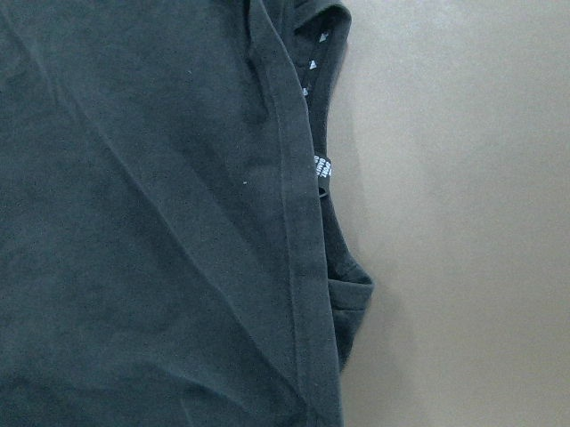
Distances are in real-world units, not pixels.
Pixel column 419, row 79 and pixel column 487, row 334 are sixteen centimetres apart.
The photo places pixel column 434, row 359 at a depth of twenty-four centimetres.
The photo places pixel column 396, row 108 at a depth of twenty-seven centimetres.
